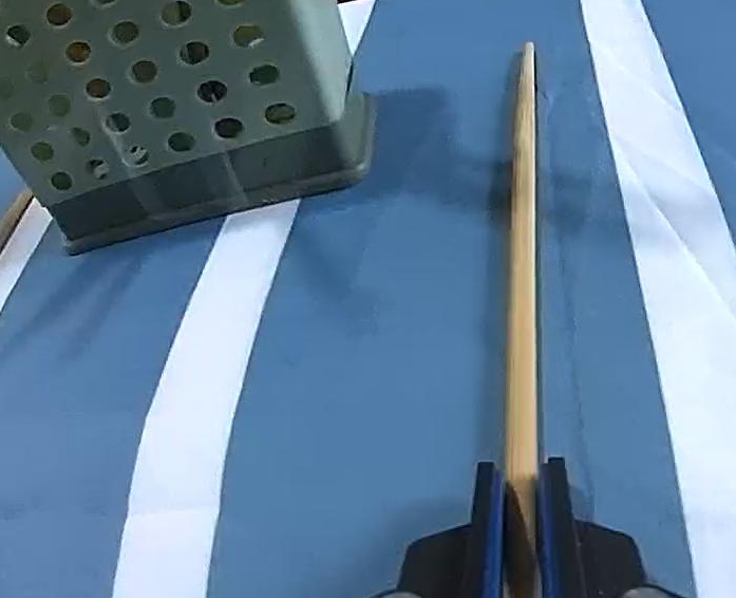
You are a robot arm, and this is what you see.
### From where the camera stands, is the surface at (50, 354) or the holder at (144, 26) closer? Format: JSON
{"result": "holder at (144, 26)"}

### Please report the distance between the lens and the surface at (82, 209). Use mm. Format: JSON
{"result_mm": 229}

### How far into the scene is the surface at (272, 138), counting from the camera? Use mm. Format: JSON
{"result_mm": 204}

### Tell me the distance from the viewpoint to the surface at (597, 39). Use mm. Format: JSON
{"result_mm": 242}

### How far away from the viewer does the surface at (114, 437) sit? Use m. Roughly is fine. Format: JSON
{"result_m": 0.17}

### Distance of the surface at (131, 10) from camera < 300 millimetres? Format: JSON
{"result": true}

